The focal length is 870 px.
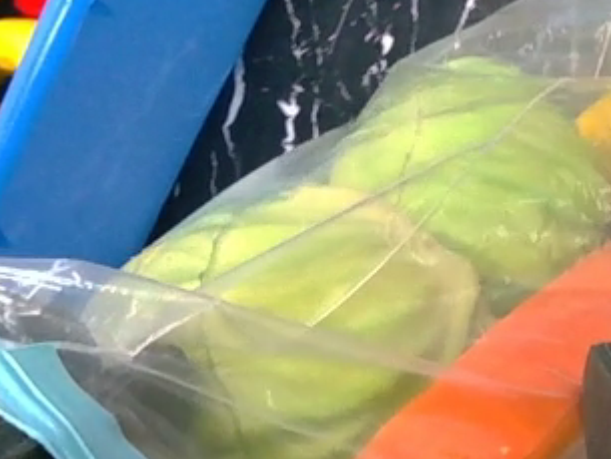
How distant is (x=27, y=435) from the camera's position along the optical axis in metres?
0.105

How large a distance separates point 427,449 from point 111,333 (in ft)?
0.189

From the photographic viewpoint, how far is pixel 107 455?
102mm

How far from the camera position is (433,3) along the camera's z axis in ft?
1.275

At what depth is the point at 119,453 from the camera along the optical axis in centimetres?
10.3

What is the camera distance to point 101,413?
11.3 cm

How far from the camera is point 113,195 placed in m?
0.438

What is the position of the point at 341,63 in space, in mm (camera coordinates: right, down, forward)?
(19, -79, 419)

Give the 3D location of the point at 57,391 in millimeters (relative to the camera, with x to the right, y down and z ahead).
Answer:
(-30, 20, 113)

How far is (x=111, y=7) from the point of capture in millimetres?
362

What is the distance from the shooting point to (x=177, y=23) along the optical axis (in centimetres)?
40.1

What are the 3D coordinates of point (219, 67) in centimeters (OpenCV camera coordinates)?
(-4.0, -8.0, 44.5)

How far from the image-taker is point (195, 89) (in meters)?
0.440
